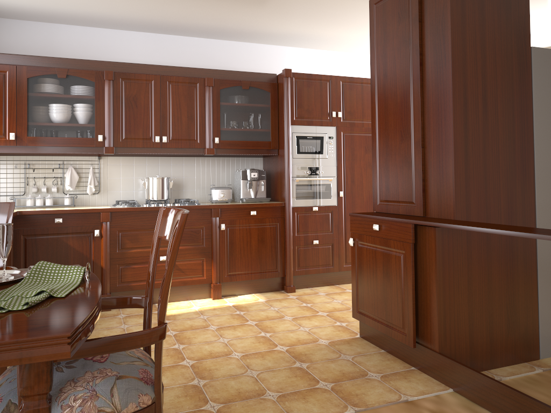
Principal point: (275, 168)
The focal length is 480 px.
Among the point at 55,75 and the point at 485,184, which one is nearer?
the point at 485,184

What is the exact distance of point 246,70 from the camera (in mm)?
4897

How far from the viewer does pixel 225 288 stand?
13.7 feet

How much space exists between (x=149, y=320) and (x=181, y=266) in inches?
109

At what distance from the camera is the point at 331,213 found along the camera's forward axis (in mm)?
4561

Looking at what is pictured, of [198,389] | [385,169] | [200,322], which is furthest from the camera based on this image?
[200,322]

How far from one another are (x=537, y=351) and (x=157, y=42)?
3925mm

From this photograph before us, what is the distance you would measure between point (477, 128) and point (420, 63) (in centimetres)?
48

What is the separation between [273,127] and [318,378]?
2.54 m

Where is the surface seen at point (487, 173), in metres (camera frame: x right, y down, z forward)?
(1.13, 0.03, 2.54)

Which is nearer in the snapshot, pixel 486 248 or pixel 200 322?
pixel 486 248

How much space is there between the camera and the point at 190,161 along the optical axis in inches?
183

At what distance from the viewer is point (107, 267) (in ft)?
12.4

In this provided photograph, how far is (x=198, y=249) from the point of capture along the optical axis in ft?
13.4

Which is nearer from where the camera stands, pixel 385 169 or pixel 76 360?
pixel 76 360

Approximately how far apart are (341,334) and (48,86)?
2.92 meters

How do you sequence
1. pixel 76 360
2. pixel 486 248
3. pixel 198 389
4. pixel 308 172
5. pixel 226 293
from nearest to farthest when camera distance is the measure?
1. pixel 76 360
2. pixel 198 389
3. pixel 486 248
4. pixel 226 293
5. pixel 308 172

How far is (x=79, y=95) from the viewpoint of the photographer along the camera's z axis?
3.88 metres

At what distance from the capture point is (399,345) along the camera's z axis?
267 centimetres

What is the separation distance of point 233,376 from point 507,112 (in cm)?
203

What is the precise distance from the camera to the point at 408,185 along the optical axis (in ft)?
9.08

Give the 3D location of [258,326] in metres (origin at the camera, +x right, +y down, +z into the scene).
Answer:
(-0.12, 1.10, 3.30)

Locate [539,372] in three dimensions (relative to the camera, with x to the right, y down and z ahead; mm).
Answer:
(1378, 1066, 2478)
